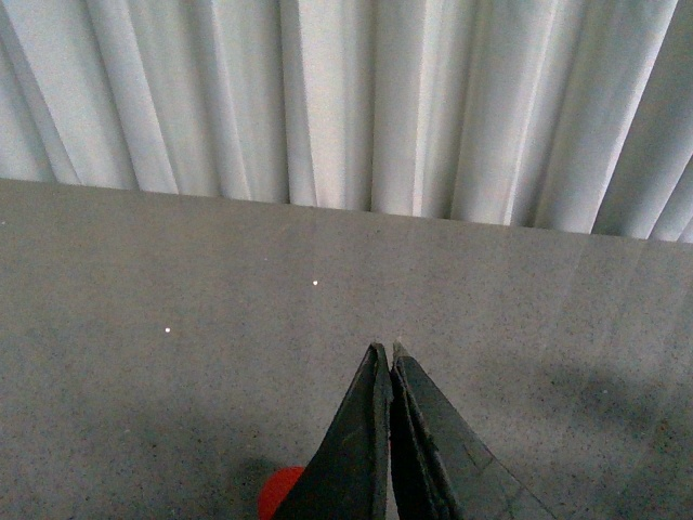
depth of point [239, 301]
Give it in m. Format: JSON
Answer: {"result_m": 0.506}
depth of point [46, 427]
Give it in m. Format: JSON
Answer: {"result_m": 0.358}
depth of point [203, 417]
Give it in m. Format: JSON
Answer: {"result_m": 0.369}
depth of point [326, 307]
Give it in m. Format: JSON
Answer: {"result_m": 0.500}
depth of point [644, 48]
Give it in m. Format: JSON
Answer: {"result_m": 0.486}
depth of point [419, 31]
Give it in m. Format: JSON
Answer: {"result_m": 0.527}
I'd like to know the distance between point [644, 48] and point [326, 307]. Give it in m. Format: JSON
Answer: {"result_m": 0.466}
